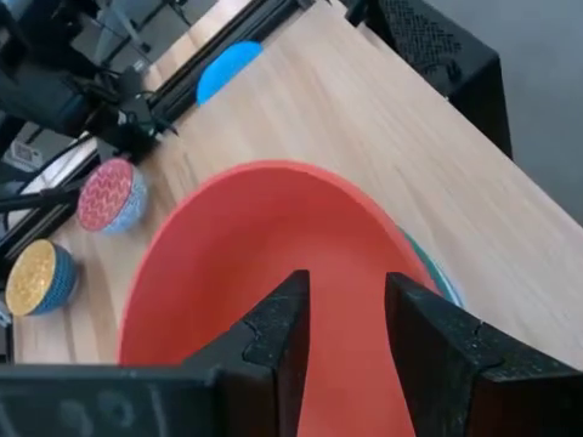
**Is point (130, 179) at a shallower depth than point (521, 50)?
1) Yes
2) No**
1

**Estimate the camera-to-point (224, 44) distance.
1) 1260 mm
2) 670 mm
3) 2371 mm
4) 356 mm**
2

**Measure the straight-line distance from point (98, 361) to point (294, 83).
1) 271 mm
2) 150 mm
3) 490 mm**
3

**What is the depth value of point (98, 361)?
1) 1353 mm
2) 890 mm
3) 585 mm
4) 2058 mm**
3

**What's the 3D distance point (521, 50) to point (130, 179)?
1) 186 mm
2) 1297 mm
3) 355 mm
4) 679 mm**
2

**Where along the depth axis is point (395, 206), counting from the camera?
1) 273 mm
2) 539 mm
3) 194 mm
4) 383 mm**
1

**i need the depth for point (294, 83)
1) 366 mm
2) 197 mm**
1

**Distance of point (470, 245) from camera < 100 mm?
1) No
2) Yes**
1

